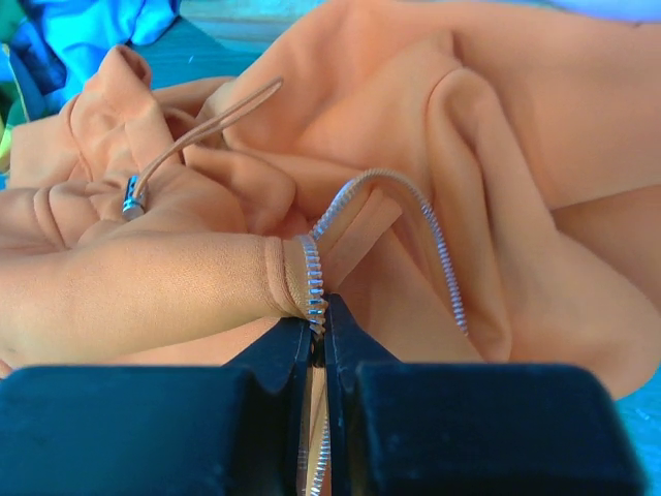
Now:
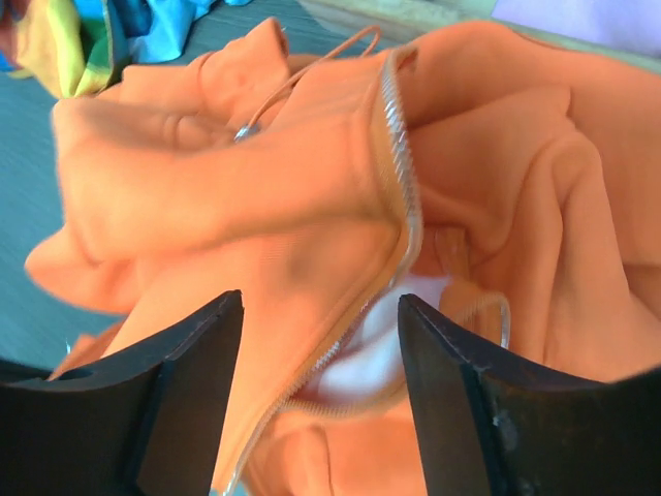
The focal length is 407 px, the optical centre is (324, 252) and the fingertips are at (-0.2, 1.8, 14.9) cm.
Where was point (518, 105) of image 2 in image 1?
[405, 60]
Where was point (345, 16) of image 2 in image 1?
[235, 27]
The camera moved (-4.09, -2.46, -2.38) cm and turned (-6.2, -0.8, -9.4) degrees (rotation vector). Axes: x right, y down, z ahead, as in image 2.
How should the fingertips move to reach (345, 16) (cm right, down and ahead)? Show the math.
In image 1: (235, 27)
Lens distortion: small
Corrected for the turn = (235, 27) rotated by (6.2, 0.8, 9.4) degrees = (279, -46)
Disparity in x = 279 − 345 = -66 px
Pixels from centre = 279 − 324 = -45 px
Depth = (focal length × move right − pixels from centre × move ahead) / disparity = (407 × (-4.09) − (-45) × (-2.38)) / (-66) = (-1664.63 − 107.1) / (-66) = -1771.73 / (-66) = 26.8 cm
Right of the camera ≈ 1.4 cm
Down from the camera ≈ -15.7 cm
Offset = (right, down, depth) − fingertips = (1.4, -15.7, 26.8) − (-0.2, 1.8, 14.9) = (1.6, -17.5, 11.9) cm
If I closed now, would that point be between the fingertips? no
